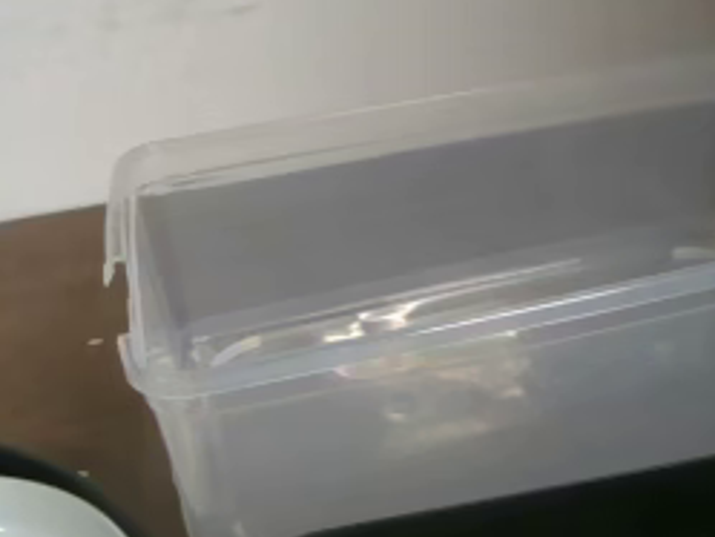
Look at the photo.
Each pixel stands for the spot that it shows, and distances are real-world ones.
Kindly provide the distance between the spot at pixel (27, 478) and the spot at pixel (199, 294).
It's about 119 mm.
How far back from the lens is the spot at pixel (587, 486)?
The camera is 300 mm from the spot at pixel (587, 486).
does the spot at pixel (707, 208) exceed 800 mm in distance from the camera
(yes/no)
no
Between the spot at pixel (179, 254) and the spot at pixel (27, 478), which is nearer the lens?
The spot at pixel (27, 478), it seems.
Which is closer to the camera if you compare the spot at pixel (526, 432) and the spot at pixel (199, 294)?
Looks like the spot at pixel (526, 432).
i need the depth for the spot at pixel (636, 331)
The spot at pixel (636, 331) sits about 295 mm away.
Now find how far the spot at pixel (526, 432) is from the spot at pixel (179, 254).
Somewhere around 191 mm.
